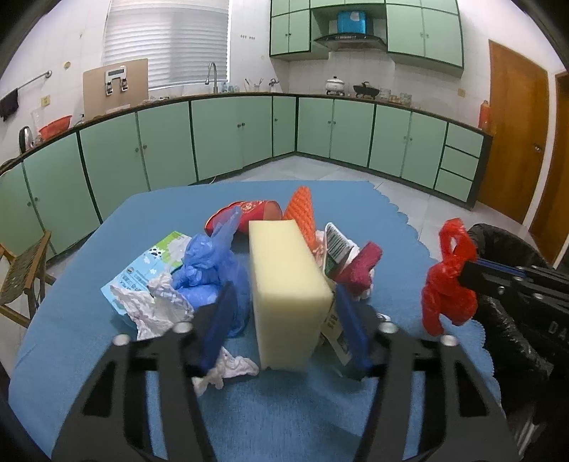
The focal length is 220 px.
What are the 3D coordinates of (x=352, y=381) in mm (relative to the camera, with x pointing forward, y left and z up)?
(133, -50, -113)

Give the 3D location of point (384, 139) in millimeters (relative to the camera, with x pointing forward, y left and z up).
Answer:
(1842, -958, 914)

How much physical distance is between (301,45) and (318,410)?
2967mm

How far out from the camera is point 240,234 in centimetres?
28.6

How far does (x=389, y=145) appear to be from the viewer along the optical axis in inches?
72.71

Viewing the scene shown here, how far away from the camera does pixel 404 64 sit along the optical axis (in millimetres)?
1648

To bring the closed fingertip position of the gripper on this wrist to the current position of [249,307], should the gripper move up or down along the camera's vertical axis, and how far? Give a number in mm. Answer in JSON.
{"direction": "down", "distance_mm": 31}

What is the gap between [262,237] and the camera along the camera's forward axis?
13.6cm

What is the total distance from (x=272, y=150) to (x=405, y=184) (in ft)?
4.702

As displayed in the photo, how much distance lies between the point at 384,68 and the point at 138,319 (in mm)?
2919

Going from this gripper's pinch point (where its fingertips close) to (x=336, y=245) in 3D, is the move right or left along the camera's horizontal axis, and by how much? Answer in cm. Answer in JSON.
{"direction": "right", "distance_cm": 4.3}

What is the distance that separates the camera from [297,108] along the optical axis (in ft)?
7.466

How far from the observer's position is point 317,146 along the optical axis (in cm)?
236.6

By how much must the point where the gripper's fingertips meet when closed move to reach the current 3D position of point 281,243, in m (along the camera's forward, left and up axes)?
(0.002, 0.003, 0.028)

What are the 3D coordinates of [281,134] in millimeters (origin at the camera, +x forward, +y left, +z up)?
(2267, 54, 1099)

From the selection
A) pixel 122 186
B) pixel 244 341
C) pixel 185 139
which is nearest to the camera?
pixel 244 341

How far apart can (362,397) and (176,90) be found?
183.9 centimetres

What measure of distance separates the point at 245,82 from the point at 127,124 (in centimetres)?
164.6

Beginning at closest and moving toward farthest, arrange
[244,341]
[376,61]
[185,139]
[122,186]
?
[244,341] < [122,186] < [185,139] < [376,61]

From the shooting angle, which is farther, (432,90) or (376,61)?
(376,61)

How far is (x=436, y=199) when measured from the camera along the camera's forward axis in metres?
1.683

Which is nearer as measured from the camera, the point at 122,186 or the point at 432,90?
the point at 122,186

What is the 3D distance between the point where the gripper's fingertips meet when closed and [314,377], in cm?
7.9

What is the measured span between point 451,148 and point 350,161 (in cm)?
109.5

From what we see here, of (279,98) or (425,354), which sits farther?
(279,98)

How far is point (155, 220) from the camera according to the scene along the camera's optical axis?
0.322m

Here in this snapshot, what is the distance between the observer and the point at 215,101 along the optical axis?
1.471 meters
